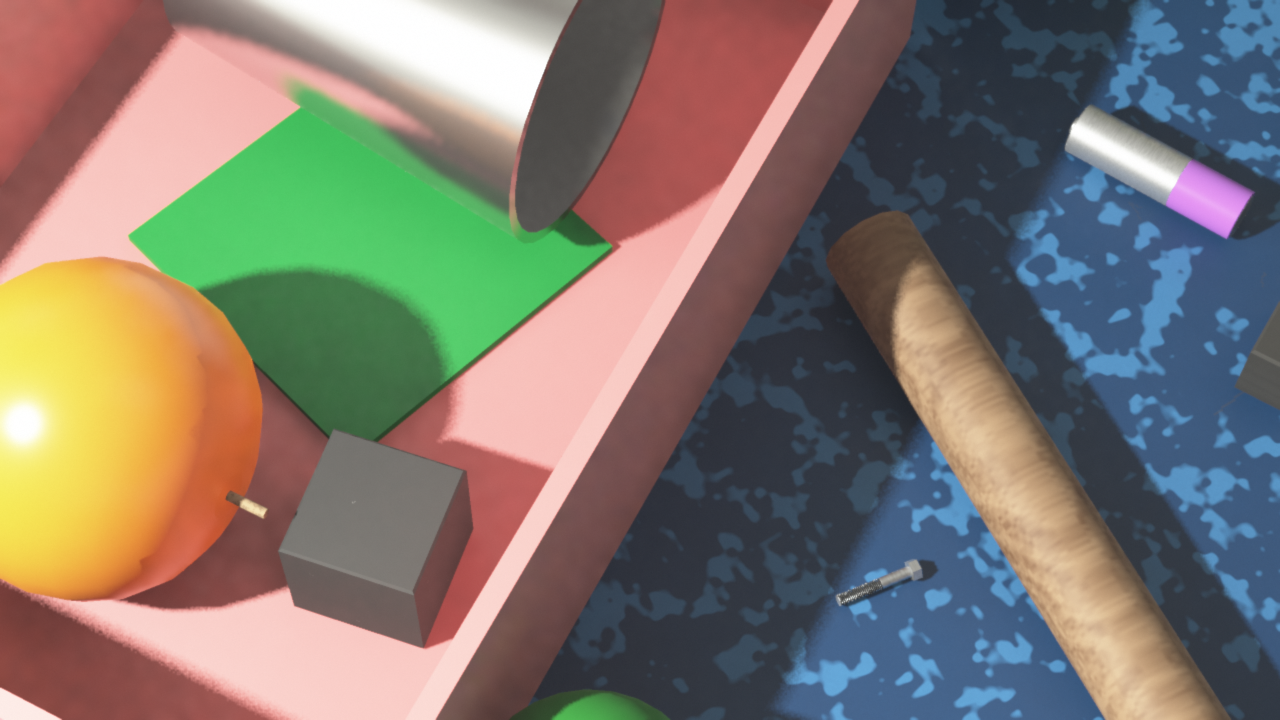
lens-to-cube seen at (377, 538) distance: 574 millimeters
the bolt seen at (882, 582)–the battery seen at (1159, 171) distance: 139 millimeters
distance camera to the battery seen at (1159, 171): 653 millimeters
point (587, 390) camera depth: 631 millimeters
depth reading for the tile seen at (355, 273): 644 millimeters
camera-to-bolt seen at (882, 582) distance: 605 millimeters
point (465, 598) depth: 603 millimeters
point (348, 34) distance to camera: 601 millimeters
